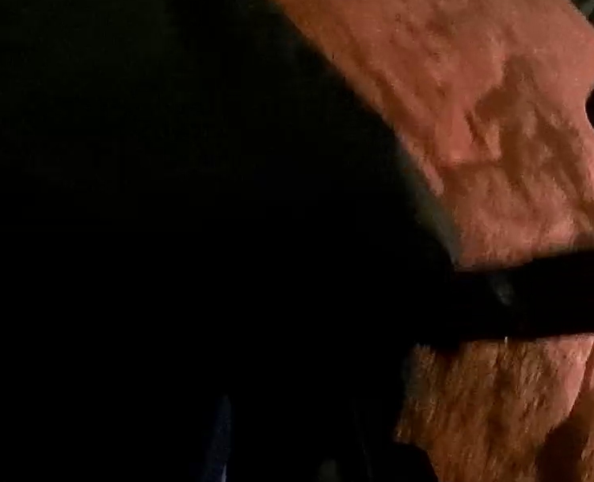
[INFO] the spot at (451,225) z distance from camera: 209 mm
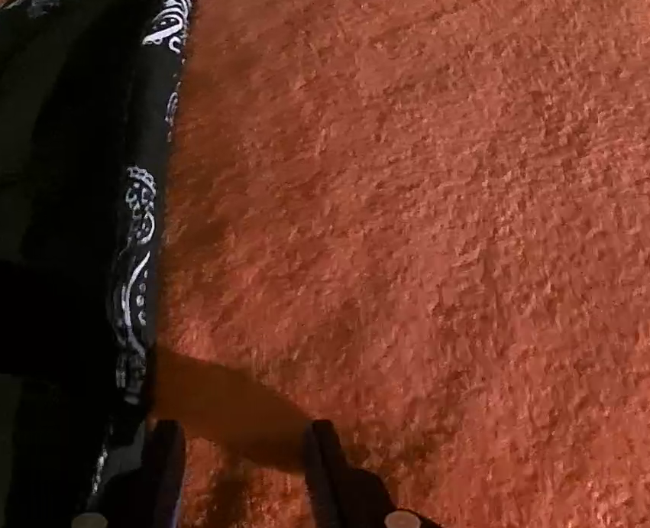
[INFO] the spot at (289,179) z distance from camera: 143 mm
